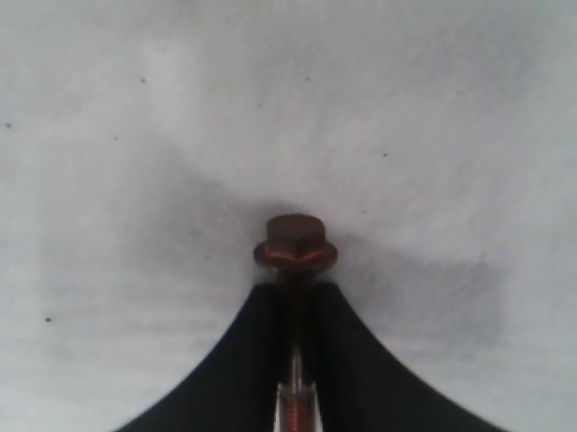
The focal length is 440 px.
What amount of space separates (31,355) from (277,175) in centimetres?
8.9

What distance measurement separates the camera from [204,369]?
77 millimetres

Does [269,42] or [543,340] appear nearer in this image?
[269,42]

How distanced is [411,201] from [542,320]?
5.5cm

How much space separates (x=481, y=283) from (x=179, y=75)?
0.333 feet

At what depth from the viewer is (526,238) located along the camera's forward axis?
0.413 ft

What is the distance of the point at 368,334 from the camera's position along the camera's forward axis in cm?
8.9

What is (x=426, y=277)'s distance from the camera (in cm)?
12.8

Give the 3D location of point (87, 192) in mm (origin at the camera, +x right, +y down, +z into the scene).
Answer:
(-54, -1, 119)

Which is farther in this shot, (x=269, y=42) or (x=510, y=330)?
(x=510, y=330)

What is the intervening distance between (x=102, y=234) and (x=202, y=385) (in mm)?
66

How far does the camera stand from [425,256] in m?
0.13

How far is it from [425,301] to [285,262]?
5.0cm

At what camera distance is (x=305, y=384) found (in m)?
0.11

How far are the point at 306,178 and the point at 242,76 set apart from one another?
0.103ft

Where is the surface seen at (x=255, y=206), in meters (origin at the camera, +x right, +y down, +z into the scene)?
(-0.009, 0.003, 0.122)

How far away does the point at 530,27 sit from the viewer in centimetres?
11.3

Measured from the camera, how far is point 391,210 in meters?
0.12

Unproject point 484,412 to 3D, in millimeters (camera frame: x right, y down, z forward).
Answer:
(61, 67, 139)

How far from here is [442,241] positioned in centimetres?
12.6
